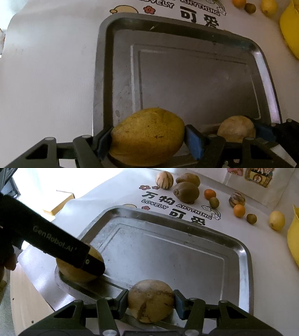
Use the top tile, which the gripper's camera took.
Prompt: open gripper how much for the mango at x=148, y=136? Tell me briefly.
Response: roughly 59 mm

